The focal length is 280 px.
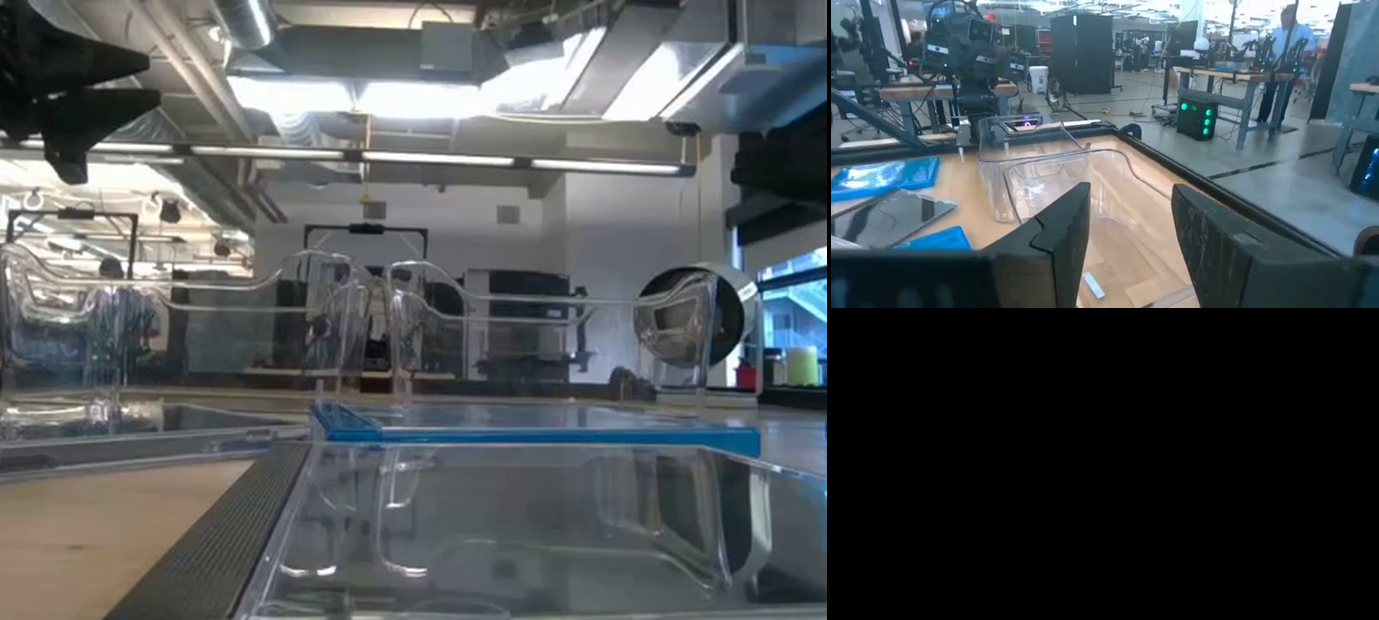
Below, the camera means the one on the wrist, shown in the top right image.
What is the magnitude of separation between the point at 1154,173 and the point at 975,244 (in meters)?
0.38

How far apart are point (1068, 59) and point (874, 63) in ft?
7.95

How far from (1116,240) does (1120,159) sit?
32.0 cm

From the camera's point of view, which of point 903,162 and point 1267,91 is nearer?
point 903,162

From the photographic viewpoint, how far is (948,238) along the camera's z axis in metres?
0.37

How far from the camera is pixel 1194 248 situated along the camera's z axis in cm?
8.5

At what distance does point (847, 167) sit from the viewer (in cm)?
57.3

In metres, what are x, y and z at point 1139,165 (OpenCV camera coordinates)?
(0.080, 0.026, 0.657)

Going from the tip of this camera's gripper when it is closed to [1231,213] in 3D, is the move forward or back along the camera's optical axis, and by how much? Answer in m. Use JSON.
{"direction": "back", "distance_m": 0.031}

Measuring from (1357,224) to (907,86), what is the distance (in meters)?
2.70

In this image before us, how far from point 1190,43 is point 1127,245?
271.6 cm

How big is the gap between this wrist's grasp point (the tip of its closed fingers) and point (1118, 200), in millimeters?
396

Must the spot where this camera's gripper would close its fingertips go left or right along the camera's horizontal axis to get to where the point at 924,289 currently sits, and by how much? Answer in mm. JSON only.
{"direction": "left", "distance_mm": 34}

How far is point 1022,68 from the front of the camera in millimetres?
607

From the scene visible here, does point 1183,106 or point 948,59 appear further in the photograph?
point 1183,106

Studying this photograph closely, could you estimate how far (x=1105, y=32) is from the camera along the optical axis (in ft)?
11.42

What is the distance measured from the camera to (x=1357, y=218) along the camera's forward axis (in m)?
1.91

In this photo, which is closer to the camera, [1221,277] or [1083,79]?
[1221,277]

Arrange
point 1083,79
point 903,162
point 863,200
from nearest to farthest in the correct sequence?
point 863,200
point 903,162
point 1083,79

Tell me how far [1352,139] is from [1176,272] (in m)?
3.15

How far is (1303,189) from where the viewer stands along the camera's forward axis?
7.587 ft

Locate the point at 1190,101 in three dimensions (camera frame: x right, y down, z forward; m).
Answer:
(0.897, -0.557, 2.917)

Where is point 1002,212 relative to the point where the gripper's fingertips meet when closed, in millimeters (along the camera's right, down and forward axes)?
(-175, 74, 328)

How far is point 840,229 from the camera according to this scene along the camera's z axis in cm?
39.0

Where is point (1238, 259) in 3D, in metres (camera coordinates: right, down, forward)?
(0.030, 0.024, 0.062)

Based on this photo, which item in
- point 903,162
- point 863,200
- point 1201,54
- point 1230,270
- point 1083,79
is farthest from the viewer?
point 1083,79

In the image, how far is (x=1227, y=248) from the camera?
6.6cm
